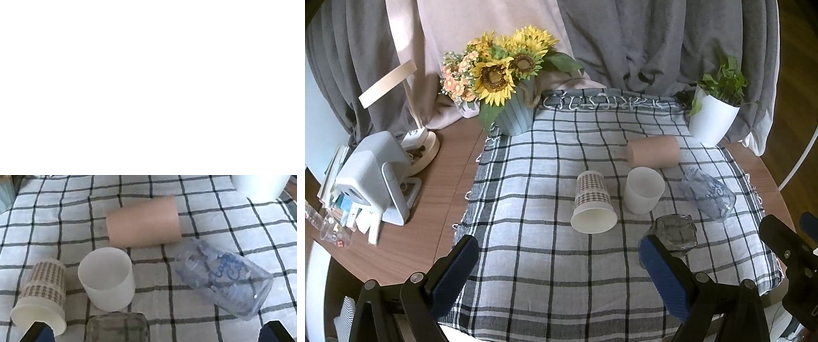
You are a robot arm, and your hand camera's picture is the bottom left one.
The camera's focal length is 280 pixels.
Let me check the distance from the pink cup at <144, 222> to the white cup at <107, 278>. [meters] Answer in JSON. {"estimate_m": 0.112}
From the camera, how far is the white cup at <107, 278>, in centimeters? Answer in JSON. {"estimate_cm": 33.3}
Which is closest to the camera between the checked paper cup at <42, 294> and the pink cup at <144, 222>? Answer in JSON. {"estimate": "checked paper cup"}
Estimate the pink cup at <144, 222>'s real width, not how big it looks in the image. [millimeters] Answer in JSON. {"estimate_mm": 68}
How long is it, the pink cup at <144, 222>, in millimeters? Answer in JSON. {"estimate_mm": 107}
